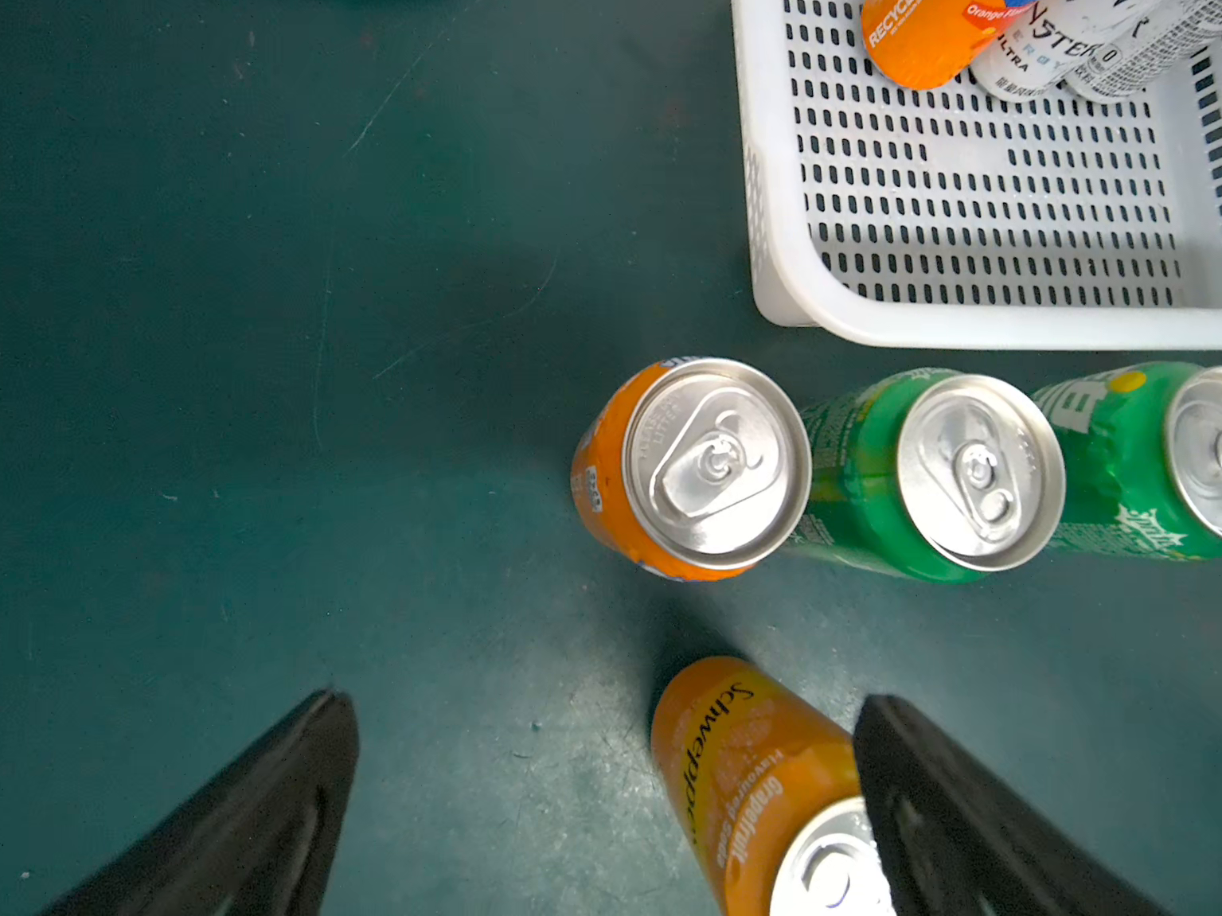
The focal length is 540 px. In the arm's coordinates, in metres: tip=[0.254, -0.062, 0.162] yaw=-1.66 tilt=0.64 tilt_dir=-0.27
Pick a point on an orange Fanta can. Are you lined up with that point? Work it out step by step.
Orange Fanta can: at (941, 9)
Spot straight below the gripper: (563, 599)
Offset right in the picture ≈ 0.177 m
Offset up in the picture ≈ 0.260 m
Picture right, in the arm's axes = (cos(yaw), sin(yaw)) = (cos(-1.66), sin(-1.66)) = (-0.089, -0.996)
Picture up, in the arm's axes = (-sin(yaw), cos(yaw)) = (0.996, -0.089)
Move = offset right × picture right + offset up × picture up = 0.177 × (-0.089, -0.996) + 0.260 × (0.996, -0.089) = (0.243, -0.199) m
Target = tip + move = (0.254, -0.062) + (0.243, -0.199) = (0.497, -0.261) m
Length of the move = √(0.243² + (-0.199)²) = 0.314 m
Lined up (within 0.02 m)? 0.314 ≥ 0.02, so no
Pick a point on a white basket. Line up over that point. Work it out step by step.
White basket: at (1169, 221)
Spot straight below the gripper: (563, 599)
Offset right in the picture ≈ 0.349 m
Offset up in the picture ≈ 0.192 m
Picture right, in the arm's axes = (cos(yaw), sin(yaw)) = (cos(-1.66), sin(-1.66)) = (-0.089, -0.996)
Picture up, in the arm's axes = (-sin(yaw), cos(yaw)) = (0.996, -0.089)
Move = offset right × picture right + offset up × picture up = 0.349 × (-0.089, -0.996) + 0.192 × (0.996, -0.089) = (0.160, -0.365) m
Target = tip + move = (0.254, -0.062) + (0.160, -0.365) = (0.414, -0.427) m
Length of the move = √(0.160² + (-0.365)²) = 0.399 m
Lined up already (within 0.02 m)? 0.399 ≥ 0.02, so no
